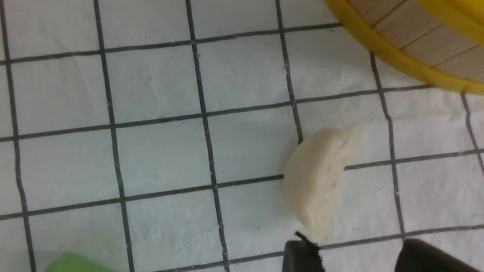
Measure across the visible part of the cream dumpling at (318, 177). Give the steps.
True span ≈ 2.9 cm
Edge pixels: (285, 165), (340, 185)
Span in the image = √((340 - 285)² + (185 - 165)²) = 59 px
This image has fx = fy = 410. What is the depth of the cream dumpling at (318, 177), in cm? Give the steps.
Depth = focal length × true span / span in the image = 410 × 2.9 / 59 = 20.2 cm
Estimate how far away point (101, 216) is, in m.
0.21
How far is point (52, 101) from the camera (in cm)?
21.3
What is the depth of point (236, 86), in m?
0.22
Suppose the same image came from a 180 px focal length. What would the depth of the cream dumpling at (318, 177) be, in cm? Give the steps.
Depth = focal length × true span / span in the image = 180 × 2.9 / 59 = 8.8 cm
